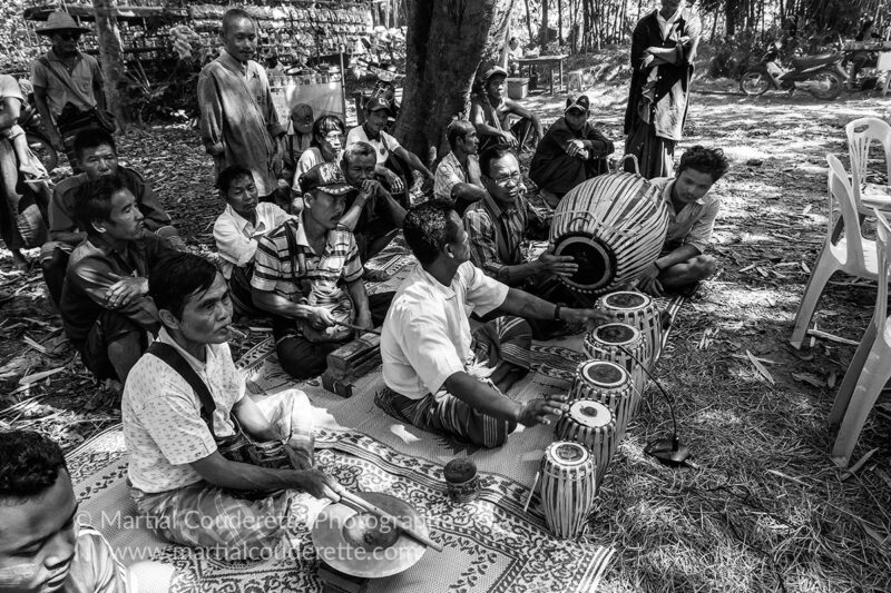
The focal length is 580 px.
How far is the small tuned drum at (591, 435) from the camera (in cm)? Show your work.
Edge pixels: (565, 406), (614, 455)
True size ~ 31.3 cm
Size in the image = sqrt((614 - 565)**2 + (455 - 406)**2) = 69 px
Depth = focal length * true size / size in the image = 580 * 31.3 / 69 = 263.1 cm
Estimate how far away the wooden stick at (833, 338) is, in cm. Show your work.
Edge pixels: (807, 331), (857, 345)
True size ~ 36.1 cm
Size in the image = sqrt((857 - 807)**2 + (345 - 331)**2) = 52 px
Depth = focal length * true size / size in the image = 580 * 36.1 / 52 = 402.7 cm
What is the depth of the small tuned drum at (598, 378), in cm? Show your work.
Edge pixels: (573, 380), (631, 380)
True size ~ 28.8 cm
Size in the image = 631 - 573 = 58 px
Depth = focal length * true size / size in the image = 580 * 28.8 / 58 = 288.0 cm
